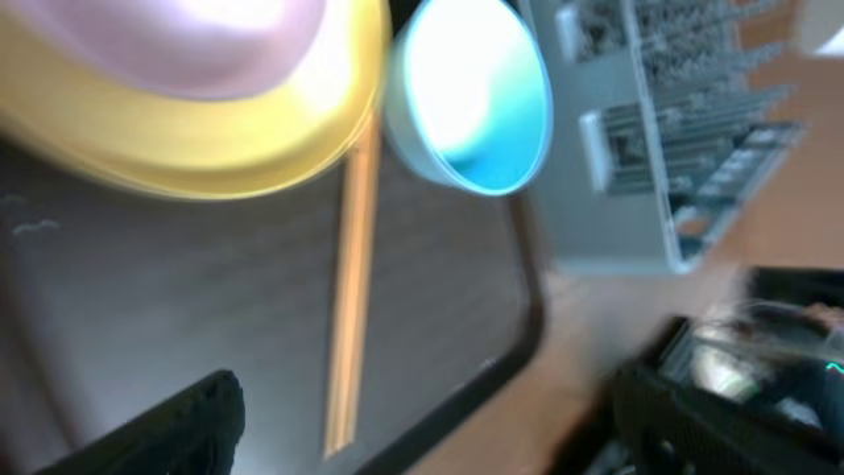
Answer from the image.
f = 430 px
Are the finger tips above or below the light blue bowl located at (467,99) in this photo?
below
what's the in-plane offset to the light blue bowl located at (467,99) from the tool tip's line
right 30 mm, then up 28 mm
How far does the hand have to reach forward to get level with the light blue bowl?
roughly 241 mm
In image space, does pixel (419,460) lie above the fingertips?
no
